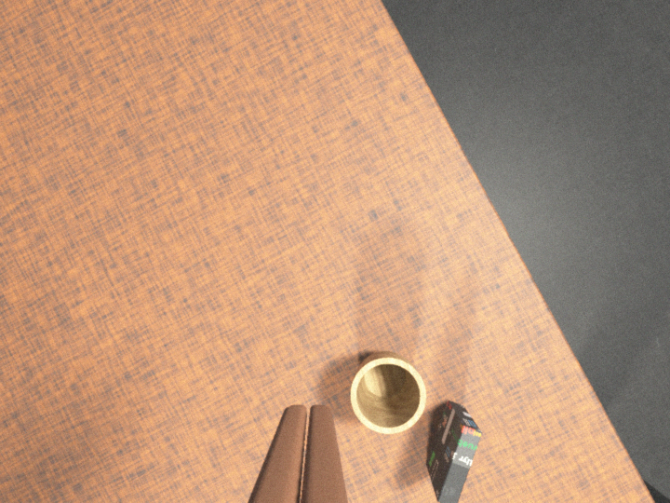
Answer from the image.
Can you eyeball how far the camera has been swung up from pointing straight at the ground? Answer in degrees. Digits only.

4

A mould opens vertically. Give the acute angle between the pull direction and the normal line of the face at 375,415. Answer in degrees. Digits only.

88

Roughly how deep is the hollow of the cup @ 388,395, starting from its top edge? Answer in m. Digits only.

0.076

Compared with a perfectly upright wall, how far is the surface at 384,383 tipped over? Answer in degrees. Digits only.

90

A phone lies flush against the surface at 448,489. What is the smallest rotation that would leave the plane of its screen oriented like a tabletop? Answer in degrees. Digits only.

1

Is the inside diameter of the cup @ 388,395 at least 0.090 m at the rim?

no

